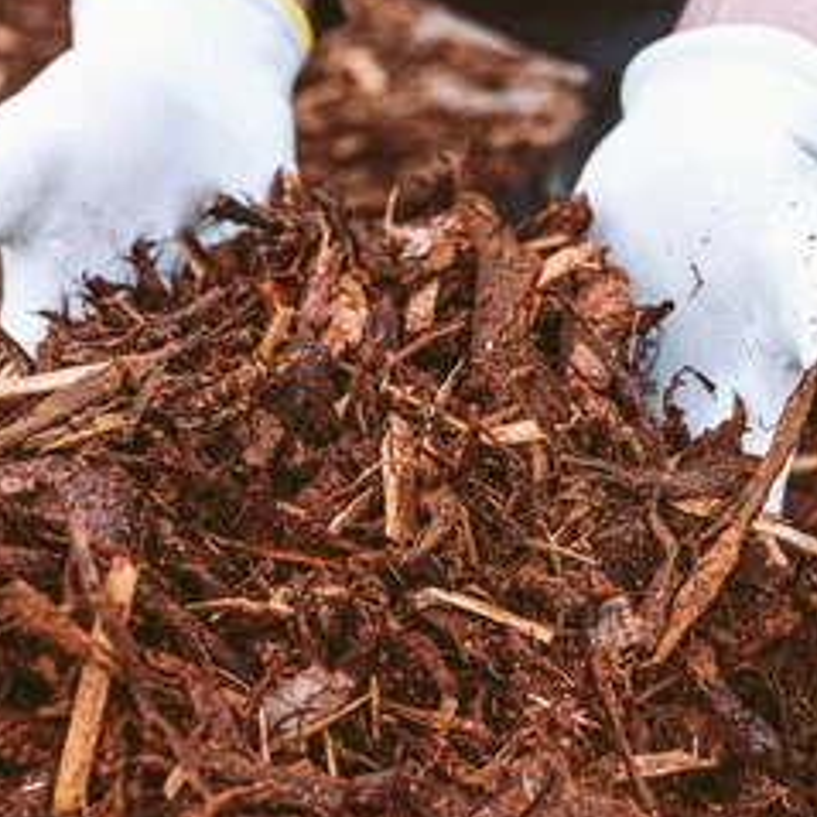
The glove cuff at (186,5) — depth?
About 81.4cm
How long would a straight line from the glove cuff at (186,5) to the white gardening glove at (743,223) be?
About 23.8cm
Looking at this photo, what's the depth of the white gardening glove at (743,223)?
About 73.5cm
